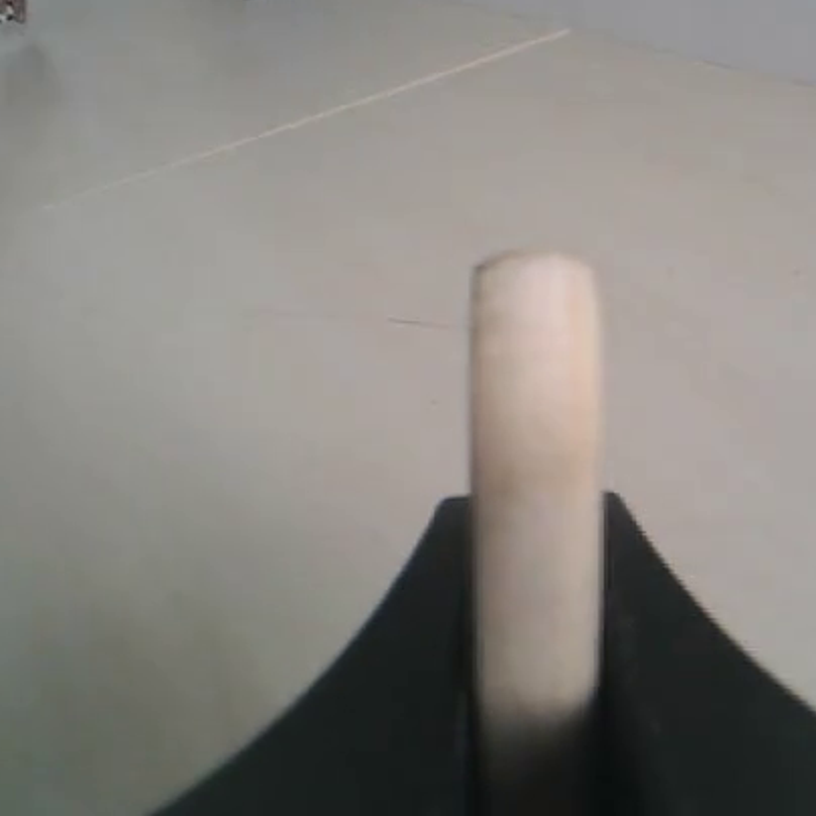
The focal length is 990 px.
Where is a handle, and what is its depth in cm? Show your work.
Position in the image: (538, 366)
Opposite edges: (474, 536), (603, 534)
Size in the image = √((603 − 474)² + (536 − 534)²) = 129 px
Physical size ≈ 1.1 cm
Distance = focal length × physical size ÷ size in the image = 990 × 1.1 ÷ 129 = 8.4 cm
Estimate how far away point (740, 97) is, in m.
0.709
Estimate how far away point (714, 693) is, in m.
0.076
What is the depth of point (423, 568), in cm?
9.8
